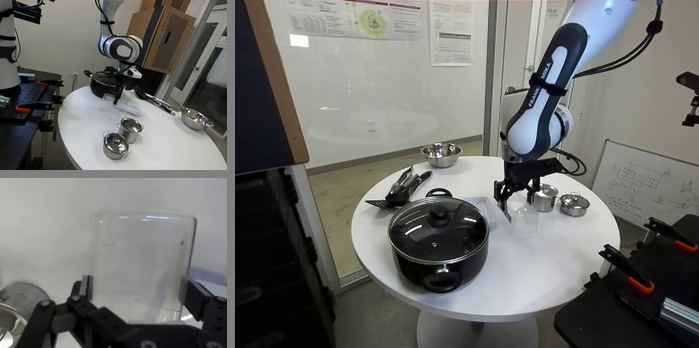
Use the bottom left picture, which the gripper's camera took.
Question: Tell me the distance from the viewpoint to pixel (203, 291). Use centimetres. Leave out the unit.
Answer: 13.7

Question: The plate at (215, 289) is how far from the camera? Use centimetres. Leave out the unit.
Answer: 24.4

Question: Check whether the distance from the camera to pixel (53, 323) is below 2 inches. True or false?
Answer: false

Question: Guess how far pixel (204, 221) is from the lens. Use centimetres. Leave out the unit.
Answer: 22.2

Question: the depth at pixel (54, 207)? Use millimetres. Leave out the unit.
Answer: 224

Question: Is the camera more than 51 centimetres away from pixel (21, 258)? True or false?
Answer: false

